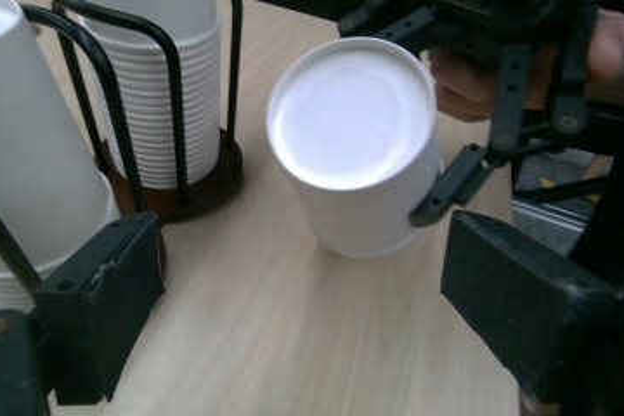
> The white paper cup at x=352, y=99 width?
Approx. 5.0 cm
